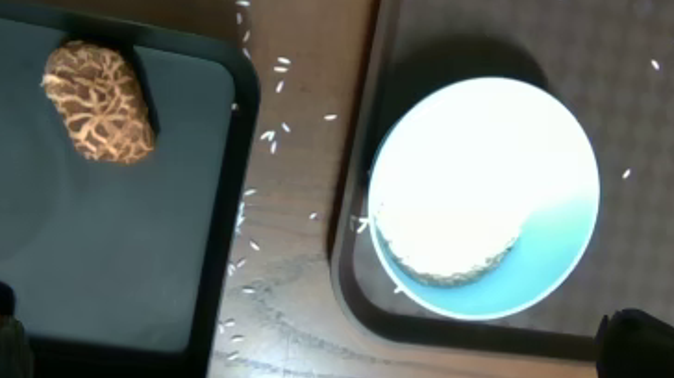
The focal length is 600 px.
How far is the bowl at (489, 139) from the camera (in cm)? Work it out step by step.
Real size ≈ 12.2 cm
Edge pixels: (483, 78), (483, 319)
Size in the image = 319 − 78 = 241 px
Distance = focal length × real size ÷ size in the image = 600 × 12.2 ÷ 241 = 30.4 cm
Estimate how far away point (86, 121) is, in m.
0.281
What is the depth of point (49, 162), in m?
0.301
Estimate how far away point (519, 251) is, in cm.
32.7
